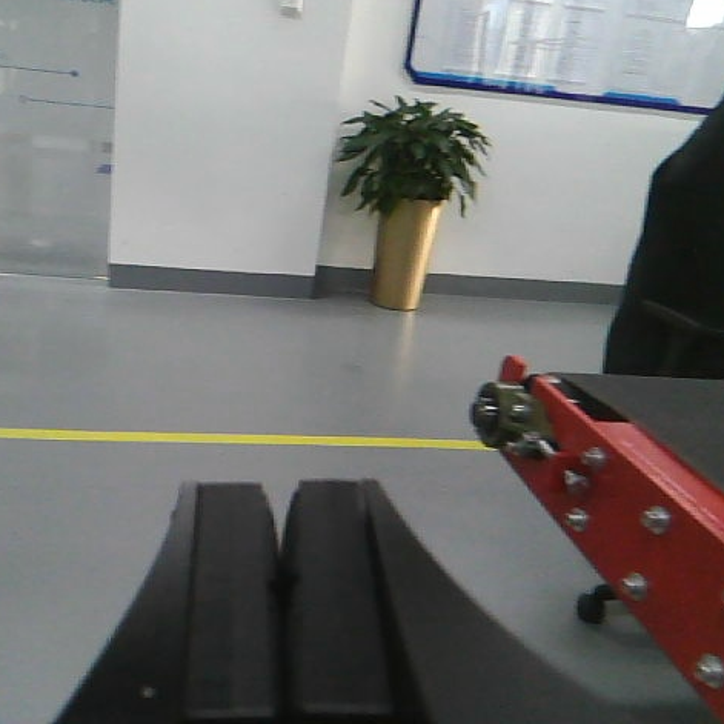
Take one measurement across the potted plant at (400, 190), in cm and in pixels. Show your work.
Physical size: about 88.4 cm
Edge pixels: (372, 293), (425, 102)
Size in the image = sqrt((425 - 372)^2 + (293 - 102)^2) = 198 px
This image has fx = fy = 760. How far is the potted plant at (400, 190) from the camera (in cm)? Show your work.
Distance = focal length * physical size / size in the image = 760 * 88.4 / 198 = 339.3 cm
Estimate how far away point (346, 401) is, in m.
2.478
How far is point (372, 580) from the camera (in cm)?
9.9
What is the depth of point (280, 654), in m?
0.089
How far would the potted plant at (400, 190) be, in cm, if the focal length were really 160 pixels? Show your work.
Distance = focal length * physical size / size in the image = 160 * 88.4 / 198 = 71.4 cm
